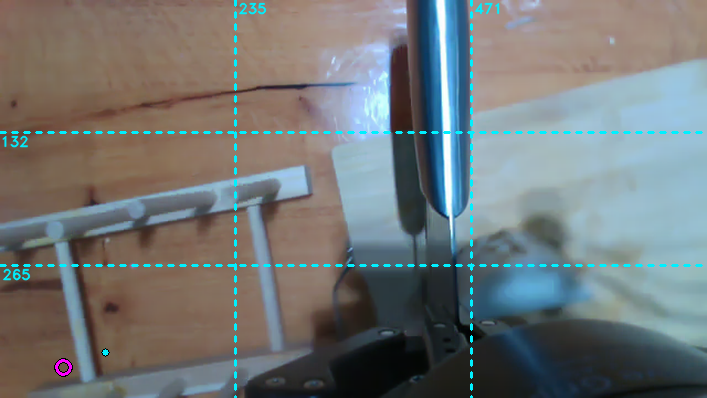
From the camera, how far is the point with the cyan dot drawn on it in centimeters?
33.5 cm

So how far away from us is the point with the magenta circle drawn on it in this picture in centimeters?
33.1 cm

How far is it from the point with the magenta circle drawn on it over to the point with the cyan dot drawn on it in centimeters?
2.8 cm

